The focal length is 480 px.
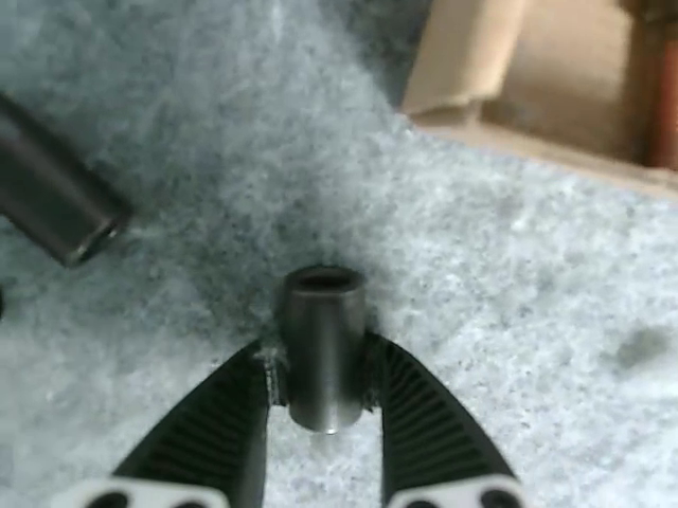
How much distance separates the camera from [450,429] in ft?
0.289

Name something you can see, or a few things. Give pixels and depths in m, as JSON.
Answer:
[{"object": "dark sleeve", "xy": [323, 319], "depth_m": 0.094}]

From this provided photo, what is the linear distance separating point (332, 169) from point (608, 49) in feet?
0.194

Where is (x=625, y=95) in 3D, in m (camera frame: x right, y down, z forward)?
(0.055, -0.032, 0.096)

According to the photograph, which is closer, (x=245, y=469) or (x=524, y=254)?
(x=245, y=469)

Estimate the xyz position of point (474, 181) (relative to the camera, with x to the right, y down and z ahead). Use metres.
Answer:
(0.026, -0.015, 0.101)

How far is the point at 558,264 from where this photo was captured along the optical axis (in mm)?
106

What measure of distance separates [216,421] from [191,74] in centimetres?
6.7

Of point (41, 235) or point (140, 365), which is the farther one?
point (140, 365)

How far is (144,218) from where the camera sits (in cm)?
10.2

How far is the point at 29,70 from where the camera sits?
0.094m

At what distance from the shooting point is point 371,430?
11.7cm

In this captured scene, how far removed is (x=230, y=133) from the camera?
97 millimetres

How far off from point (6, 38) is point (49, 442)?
0.092 meters

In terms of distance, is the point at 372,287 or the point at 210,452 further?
the point at 372,287

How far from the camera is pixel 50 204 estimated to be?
86 millimetres

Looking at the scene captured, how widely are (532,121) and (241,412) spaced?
0.082 metres

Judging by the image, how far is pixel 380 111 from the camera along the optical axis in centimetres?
9.6
